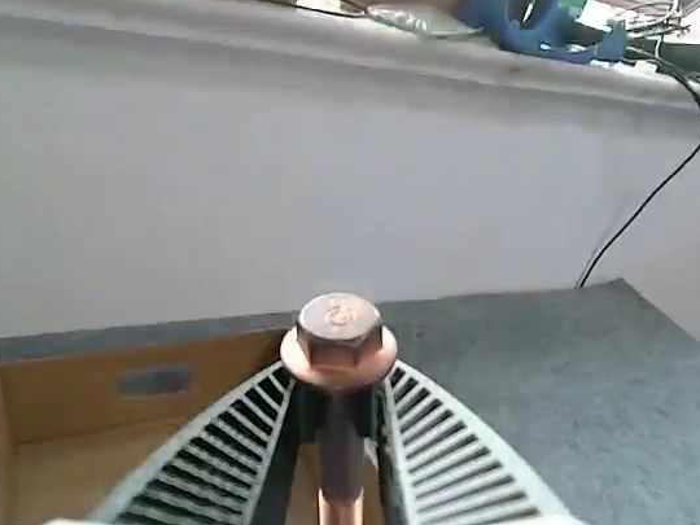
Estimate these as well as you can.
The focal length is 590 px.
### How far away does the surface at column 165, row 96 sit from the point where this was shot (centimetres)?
Roughly 40.4 cm

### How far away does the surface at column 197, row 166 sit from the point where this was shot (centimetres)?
Roughly 44.3 cm

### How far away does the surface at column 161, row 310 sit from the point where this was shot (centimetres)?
Roughly 49.3 cm

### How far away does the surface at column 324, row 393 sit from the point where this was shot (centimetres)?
Roughly 11.1 cm

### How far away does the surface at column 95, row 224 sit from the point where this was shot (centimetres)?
Roughly 42.9 cm

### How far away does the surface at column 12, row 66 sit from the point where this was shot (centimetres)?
Roughly 35.2 cm

